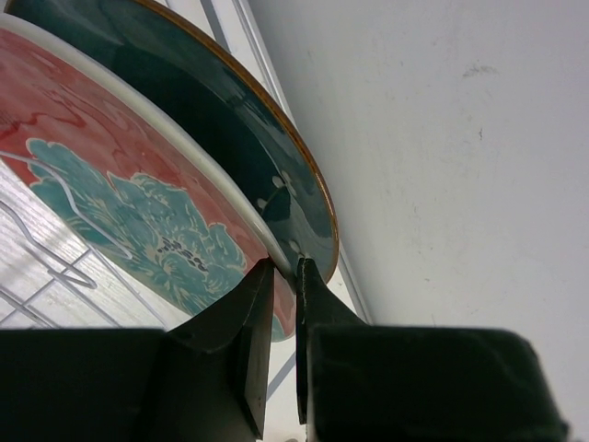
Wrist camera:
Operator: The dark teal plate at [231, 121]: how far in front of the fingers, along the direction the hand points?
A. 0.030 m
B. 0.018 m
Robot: A. 0.030 m
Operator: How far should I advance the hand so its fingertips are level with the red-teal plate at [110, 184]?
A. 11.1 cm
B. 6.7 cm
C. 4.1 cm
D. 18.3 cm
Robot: B. 6.7 cm
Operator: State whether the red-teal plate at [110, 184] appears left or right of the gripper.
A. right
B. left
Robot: B. left
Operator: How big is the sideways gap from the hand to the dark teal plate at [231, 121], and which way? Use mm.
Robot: left 18 mm
